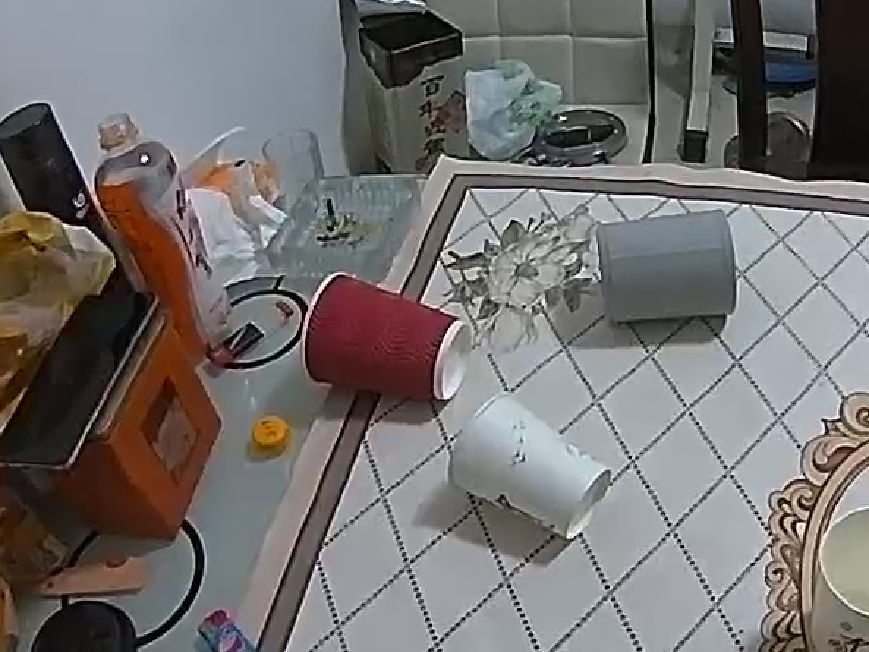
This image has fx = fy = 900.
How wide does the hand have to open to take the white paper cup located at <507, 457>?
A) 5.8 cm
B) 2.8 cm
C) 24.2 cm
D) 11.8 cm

A

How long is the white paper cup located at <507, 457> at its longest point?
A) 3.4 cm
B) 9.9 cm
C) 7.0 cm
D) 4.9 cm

B

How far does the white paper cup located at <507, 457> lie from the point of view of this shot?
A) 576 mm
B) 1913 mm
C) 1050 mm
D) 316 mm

A

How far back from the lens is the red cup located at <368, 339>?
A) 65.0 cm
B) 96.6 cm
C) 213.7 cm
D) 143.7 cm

A

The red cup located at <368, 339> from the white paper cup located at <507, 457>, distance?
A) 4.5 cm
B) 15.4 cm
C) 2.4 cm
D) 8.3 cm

B

